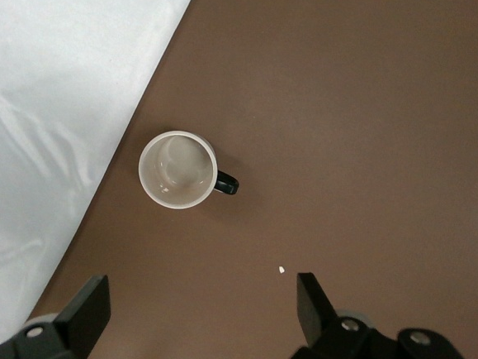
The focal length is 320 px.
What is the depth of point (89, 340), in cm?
12.7
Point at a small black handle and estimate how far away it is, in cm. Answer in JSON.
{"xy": [227, 184], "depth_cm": 40.8}
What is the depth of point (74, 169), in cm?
47.0
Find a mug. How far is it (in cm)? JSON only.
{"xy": [179, 174], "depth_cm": 47.1}
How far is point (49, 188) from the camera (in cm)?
47.4
